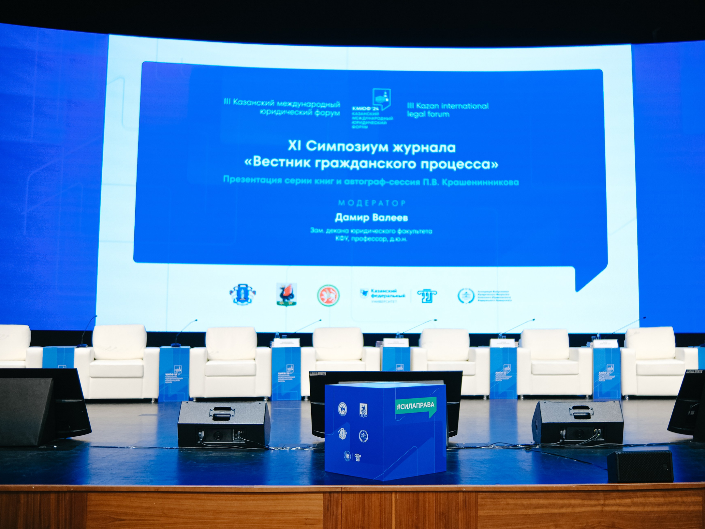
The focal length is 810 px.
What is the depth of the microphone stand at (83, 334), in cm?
941.2
